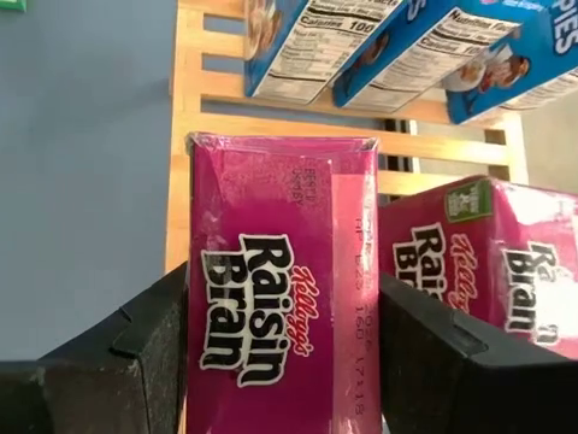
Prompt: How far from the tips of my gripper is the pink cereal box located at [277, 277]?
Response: about 2.8 centimeters

